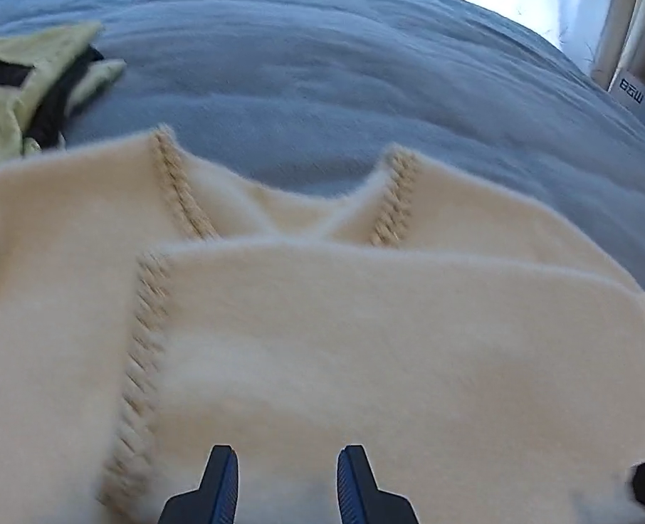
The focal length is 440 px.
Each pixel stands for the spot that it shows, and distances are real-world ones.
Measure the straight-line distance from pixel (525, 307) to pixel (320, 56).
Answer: Estimated: 34 cm.
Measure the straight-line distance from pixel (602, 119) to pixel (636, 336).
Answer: Estimated: 49 cm.
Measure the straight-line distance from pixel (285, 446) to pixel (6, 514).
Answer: Estimated: 11 cm.
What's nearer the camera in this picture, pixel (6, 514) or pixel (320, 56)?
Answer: Should be pixel (6, 514).
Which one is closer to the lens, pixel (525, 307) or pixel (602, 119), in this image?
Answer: That's pixel (525, 307).
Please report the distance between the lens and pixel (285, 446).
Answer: About 15 cm.
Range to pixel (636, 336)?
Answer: Maybe 24 cm.
